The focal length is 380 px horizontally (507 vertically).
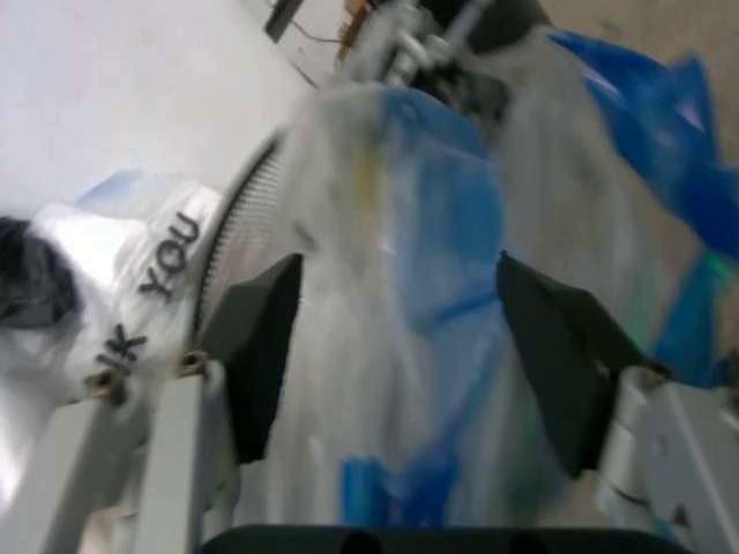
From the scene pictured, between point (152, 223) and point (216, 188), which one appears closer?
point (152, 223)

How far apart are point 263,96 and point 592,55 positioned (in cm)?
54.8

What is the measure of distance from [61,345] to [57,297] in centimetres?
3.4

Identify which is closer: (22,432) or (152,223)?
(22,432)

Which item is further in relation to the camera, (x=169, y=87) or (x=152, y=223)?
(x=169, y=87)

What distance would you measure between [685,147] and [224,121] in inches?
21.78

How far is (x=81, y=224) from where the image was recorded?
0.374 m

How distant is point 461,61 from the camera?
0.231m

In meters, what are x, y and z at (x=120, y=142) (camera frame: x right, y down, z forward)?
(-0.306, -0.128, 0.461)

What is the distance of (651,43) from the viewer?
0.647 m

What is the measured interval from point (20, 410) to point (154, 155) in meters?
0.279

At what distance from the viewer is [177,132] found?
51.3 cm

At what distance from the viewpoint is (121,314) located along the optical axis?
0.369 meters

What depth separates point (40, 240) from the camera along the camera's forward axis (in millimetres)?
351

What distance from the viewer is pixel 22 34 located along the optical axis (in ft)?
1.401

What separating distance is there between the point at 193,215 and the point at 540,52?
0.365 meters

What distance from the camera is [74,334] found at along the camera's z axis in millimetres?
348

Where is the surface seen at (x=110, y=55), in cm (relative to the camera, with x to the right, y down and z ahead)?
(-33.5, -21.9, 48.4)

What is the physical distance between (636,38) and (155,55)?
2.662 ft

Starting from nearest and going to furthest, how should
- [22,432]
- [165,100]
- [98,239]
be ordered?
1. [22,432]
2. [98,239]
3. [165,100]

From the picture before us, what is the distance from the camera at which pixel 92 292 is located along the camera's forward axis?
36.4 centimetres

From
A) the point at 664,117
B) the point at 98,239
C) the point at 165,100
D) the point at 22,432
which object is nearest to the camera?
the point at 664,117

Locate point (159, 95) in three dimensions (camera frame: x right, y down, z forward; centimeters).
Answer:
(-28.6, -19.1, 51.2)
